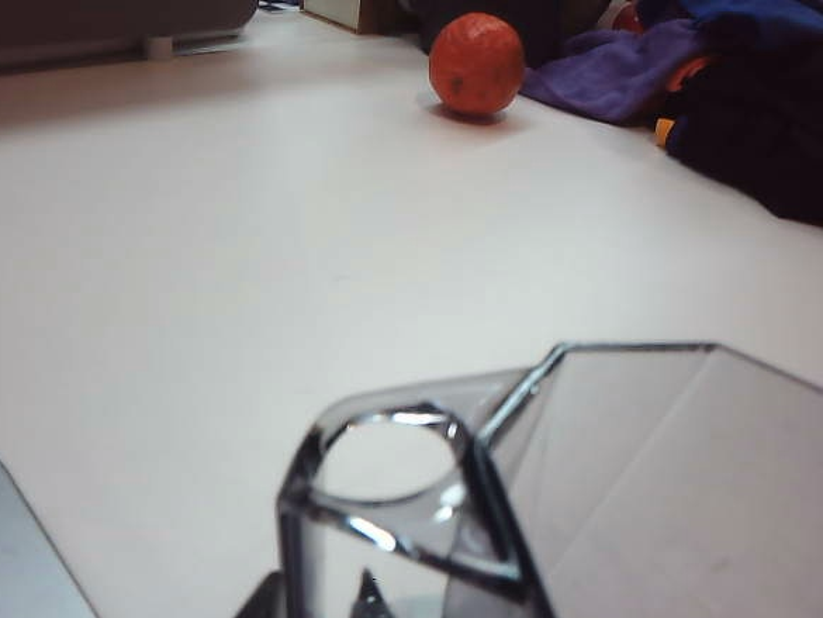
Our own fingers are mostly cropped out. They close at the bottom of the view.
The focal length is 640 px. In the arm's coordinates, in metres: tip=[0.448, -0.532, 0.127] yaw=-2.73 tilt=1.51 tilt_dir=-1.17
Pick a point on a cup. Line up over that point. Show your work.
Cup: at (628, 508)
Spot straight below the gripper: below the image
Error right in the image ≈ 0.101 m
Error up in the image ≈ 0.097 m
Image right, in the arm's axes = (cos(yaw), sin(yaw)) = (cos(-2.73), sin(-2.73)) = (-0.916, -0.400)
Image up, in the arm's axes = (-sin(yaw), cos(yaw)) = (0.400, -0.916)
Move = error right * image right + error up * image up = 0.101 * (-0.916, -0.400) + 0.097 * (0.400, -0.916) = (-0.054, -0.129) m
New position = tip + move = (0.448, -0.532) + (-0.054, -0.129) = (0.394, -0.661) m
Length of the move = sqrt((-0.054)^2 + (-0.129)^2) = 0.140 m
Lined up already (within 0.02 m)? 0.140 >= 0.02, so no
